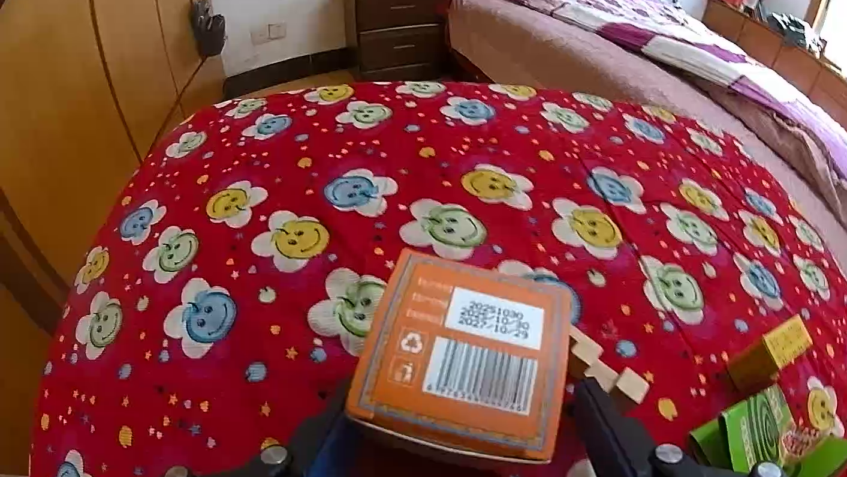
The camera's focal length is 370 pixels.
The distance of the red smiley-flower cloth at pixel (228, 288) from the orange carton at pixel (461, 369) is about 11.8 cm.
The physical width of the orange carton at pixel (461, 369) comes out to 5.1 cm.
In camera coordinates, the red smiley-flower cloth at pixel (228, 288) has a depth of 13.7 cm.
